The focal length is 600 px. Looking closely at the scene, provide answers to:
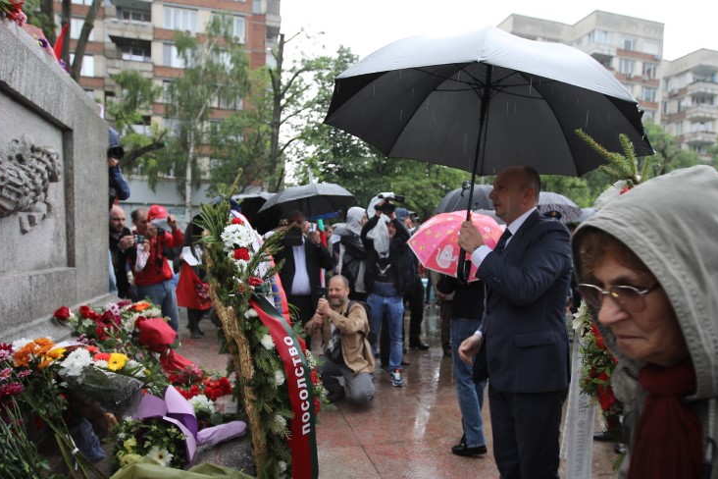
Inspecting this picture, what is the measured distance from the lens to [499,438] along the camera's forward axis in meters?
3.41

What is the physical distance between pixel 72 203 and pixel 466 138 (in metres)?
4.22

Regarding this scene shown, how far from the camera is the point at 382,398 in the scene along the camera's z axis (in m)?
7.00

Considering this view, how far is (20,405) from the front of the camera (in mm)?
3521

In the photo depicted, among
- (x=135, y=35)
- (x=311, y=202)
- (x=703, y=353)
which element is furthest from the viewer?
(x=135, y=35)

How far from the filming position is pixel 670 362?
1.27m

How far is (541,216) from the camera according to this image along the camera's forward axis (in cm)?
346

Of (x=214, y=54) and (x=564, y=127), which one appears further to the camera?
(x=214, y=54)

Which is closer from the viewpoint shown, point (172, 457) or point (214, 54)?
point (172, 457)

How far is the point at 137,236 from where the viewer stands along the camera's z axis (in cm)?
917

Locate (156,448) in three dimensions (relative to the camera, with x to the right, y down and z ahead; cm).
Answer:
(-122, 126, 360)

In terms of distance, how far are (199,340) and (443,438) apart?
5.74 meters

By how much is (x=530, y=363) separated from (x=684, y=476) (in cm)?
208

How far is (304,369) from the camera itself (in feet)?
10.3

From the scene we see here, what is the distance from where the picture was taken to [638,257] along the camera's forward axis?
1.25 meters

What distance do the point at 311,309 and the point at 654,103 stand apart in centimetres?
6627

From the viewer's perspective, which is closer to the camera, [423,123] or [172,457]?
[172,457]

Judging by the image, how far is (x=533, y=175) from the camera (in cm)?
344

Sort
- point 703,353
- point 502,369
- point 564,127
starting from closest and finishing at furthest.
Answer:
point 703,353
point 502,369
point 564,127

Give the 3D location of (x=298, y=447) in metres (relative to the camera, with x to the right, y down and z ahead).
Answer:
(-0.31, 1.08, 3.07)

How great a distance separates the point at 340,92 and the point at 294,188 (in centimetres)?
578

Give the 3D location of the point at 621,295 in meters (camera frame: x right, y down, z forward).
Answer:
(0.57, 0.12, 1.29)

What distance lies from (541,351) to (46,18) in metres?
13.2
